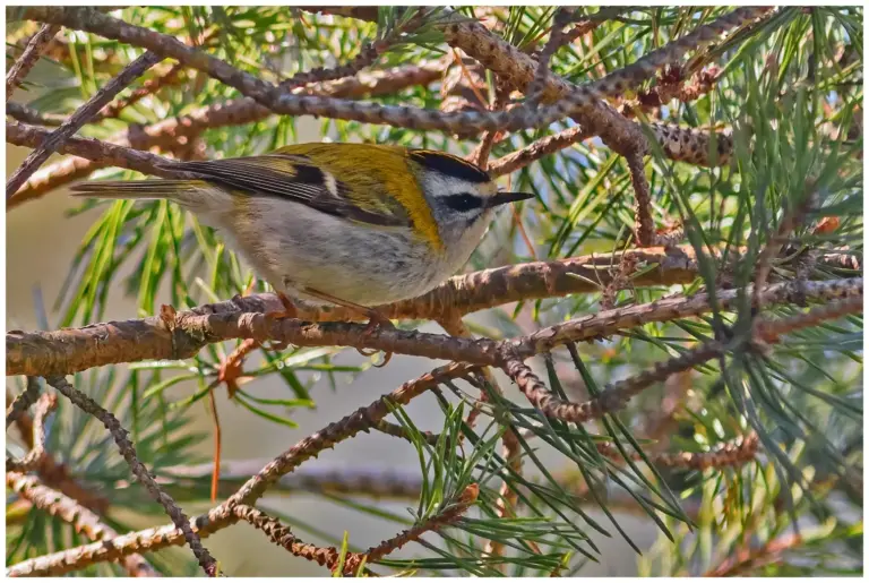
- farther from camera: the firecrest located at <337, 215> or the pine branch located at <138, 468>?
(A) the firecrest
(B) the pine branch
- A
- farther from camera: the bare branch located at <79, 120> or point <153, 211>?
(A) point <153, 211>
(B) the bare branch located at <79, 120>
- A
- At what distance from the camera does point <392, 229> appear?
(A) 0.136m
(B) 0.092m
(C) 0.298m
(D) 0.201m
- C
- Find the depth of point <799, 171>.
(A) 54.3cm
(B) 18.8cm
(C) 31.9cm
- B
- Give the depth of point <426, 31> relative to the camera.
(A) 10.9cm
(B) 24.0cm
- B
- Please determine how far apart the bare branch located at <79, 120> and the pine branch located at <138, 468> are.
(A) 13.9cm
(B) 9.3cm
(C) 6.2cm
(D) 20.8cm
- C
